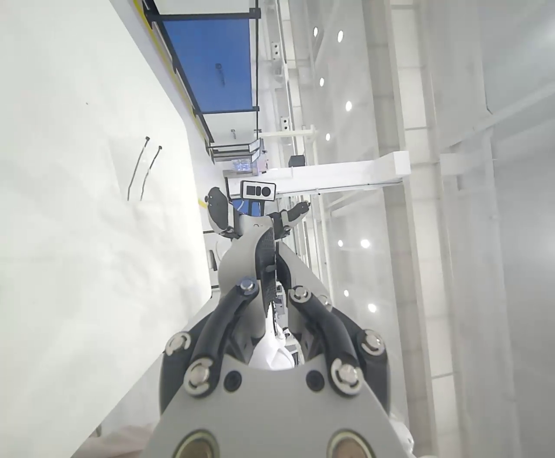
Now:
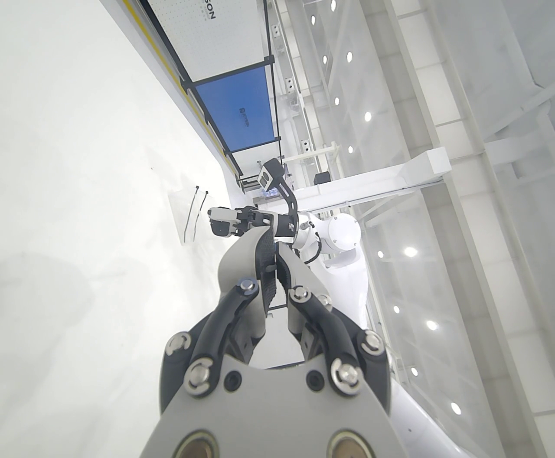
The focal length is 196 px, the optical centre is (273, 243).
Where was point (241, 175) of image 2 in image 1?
[211, 142]
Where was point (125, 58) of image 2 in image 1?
out of view
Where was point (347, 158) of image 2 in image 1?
[323, 145]
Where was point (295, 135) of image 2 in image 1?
[275, 109]
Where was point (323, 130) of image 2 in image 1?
[304, 110]
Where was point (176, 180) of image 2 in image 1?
[123, 127]
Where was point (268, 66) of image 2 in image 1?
[253, 20]
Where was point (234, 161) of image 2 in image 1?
[204, 125]
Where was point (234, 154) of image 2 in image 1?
[205, 116]
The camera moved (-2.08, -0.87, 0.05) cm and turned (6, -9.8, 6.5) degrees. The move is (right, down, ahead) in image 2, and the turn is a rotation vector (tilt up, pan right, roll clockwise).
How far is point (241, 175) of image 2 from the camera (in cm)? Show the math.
Same point in image 1: (211, 142)
Lens distortion: small
Without the rotation = (211, 142) rotated by (-6, 9.8, -6.5) degrees = (239, 175)
Shift in x = 239 - 241 = -2 px, too small to triangulate
Depth by eye ~ 387.0 cm
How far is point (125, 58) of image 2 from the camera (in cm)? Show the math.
Same point in image 1: out of view, so can't triangulate
Depth by eye ~ 28.2 cm
